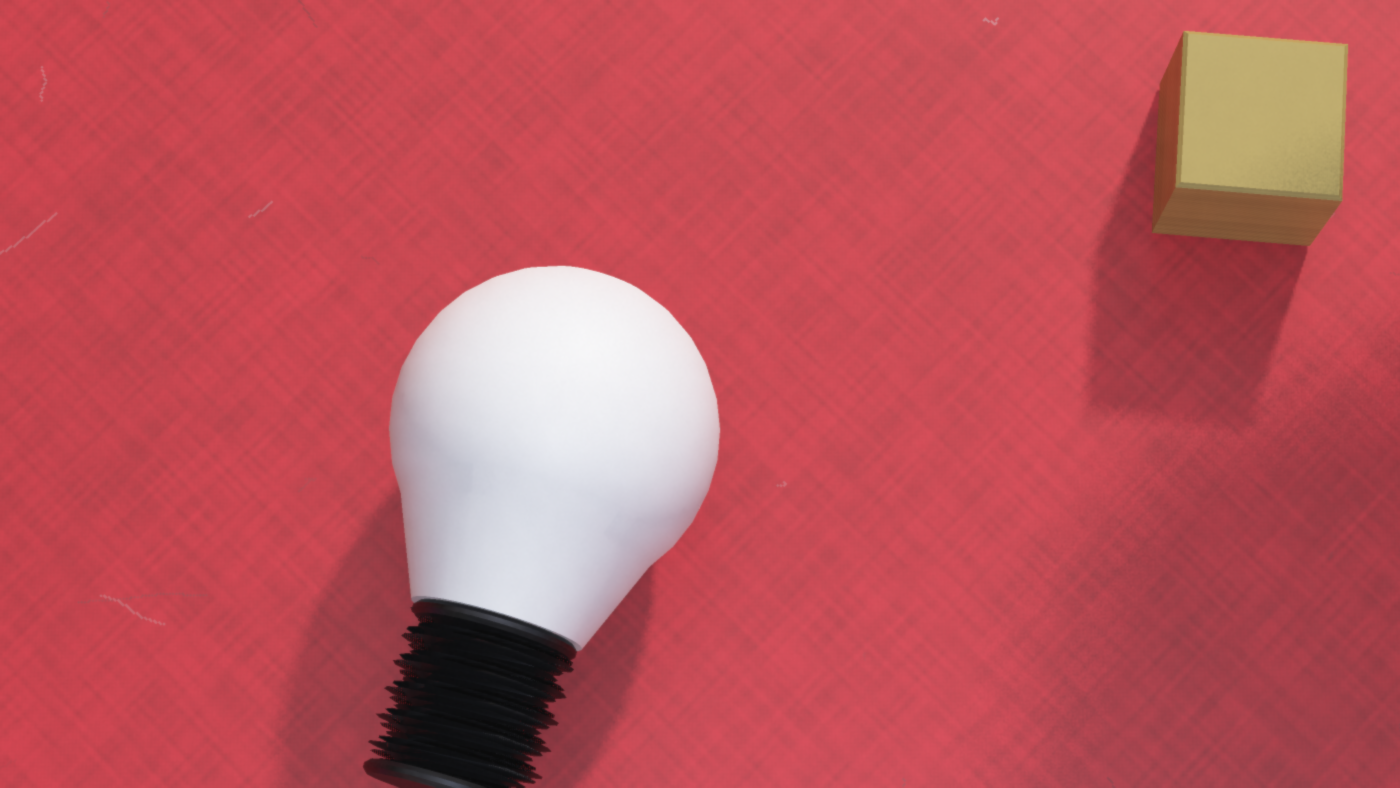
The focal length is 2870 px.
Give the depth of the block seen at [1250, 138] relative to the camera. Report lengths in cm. 44 cm
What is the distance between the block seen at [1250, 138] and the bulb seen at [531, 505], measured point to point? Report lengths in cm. 12 cm
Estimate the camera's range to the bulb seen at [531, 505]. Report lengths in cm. 40 cm
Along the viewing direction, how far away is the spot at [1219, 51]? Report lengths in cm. 44 cm
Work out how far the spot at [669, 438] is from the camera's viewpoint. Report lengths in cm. 41 cm
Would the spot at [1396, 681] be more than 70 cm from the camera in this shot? No
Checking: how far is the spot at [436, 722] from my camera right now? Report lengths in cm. 41 cm
